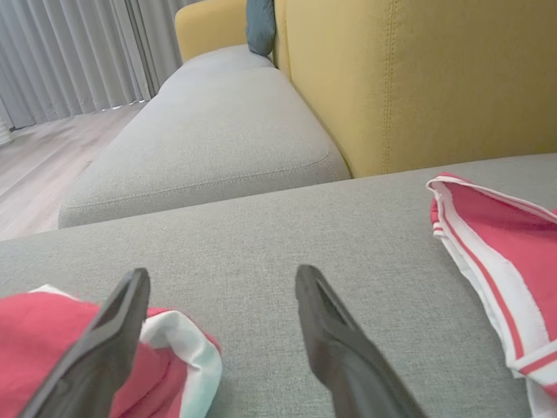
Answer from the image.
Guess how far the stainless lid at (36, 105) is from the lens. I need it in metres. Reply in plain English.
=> I can't tell, because I don't see any stainless lid.
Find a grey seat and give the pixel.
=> (203, 139)
